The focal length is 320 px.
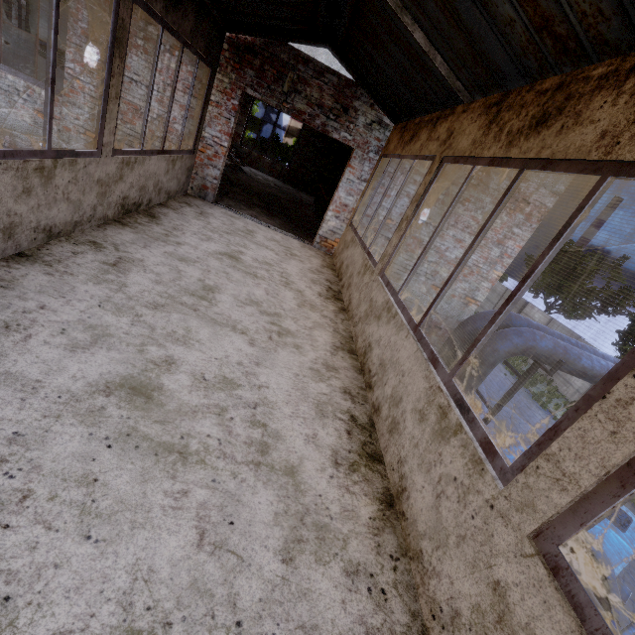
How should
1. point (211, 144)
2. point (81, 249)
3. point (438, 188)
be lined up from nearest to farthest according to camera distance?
point (81, 249), point (211, 144), point (438, 188)

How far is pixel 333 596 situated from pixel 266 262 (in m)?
4.41

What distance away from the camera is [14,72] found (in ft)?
19.2

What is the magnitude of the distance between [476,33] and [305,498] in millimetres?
3684

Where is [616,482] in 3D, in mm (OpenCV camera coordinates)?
(1084, 599, 1150)

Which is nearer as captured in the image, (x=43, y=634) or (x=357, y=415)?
(x=43, y=634)

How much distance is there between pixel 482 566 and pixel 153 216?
213 inches

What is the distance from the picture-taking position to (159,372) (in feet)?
7.63

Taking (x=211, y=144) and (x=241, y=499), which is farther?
(x=211, y=144)

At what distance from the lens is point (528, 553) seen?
1.32 metres

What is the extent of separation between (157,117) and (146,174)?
7.97ft

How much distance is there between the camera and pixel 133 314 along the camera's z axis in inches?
108

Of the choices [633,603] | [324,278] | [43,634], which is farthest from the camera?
[633,603]

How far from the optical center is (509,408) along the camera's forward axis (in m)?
16.1

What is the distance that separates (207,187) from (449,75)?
16.7ft

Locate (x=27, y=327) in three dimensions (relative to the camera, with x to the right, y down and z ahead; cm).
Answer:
(-198, 7, 217)

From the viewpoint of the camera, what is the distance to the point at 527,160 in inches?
88.0

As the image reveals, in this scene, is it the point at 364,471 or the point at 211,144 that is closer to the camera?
the point at 364,471

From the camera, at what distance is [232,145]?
15352 millimetres

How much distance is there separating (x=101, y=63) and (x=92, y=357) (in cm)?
626

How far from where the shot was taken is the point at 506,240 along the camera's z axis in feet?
24.6

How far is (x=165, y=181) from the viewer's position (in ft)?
17.7

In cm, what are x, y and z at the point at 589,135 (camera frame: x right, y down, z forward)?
(152, -102, 178)
